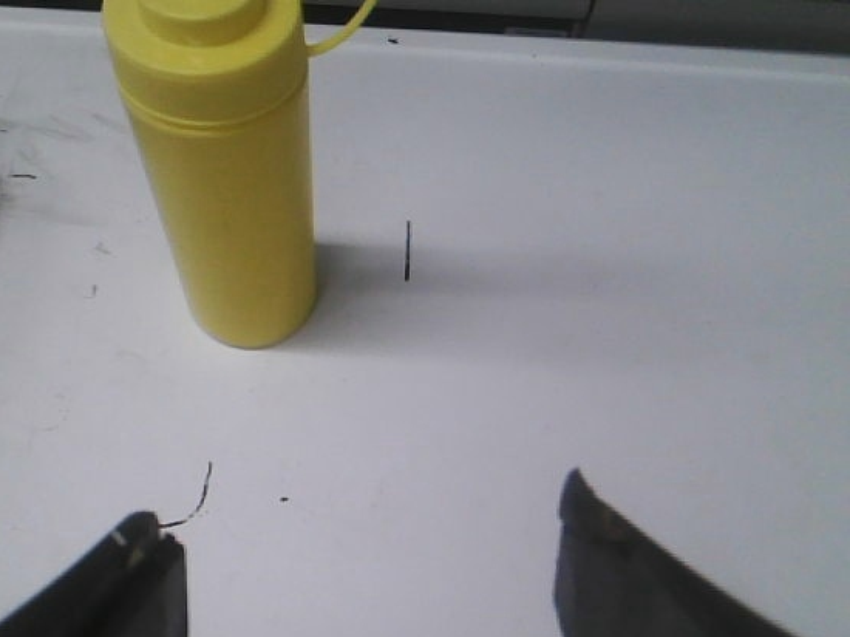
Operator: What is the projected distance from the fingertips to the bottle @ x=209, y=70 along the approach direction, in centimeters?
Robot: ~13.8 centimeters
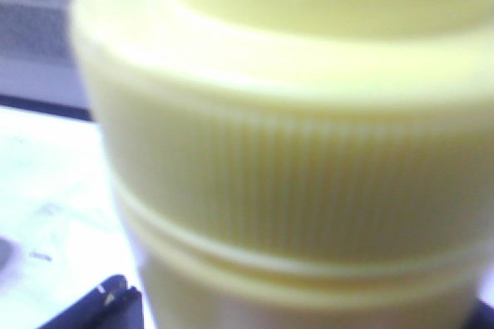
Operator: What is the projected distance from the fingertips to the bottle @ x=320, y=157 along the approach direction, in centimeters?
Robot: ~3.6 centimeters
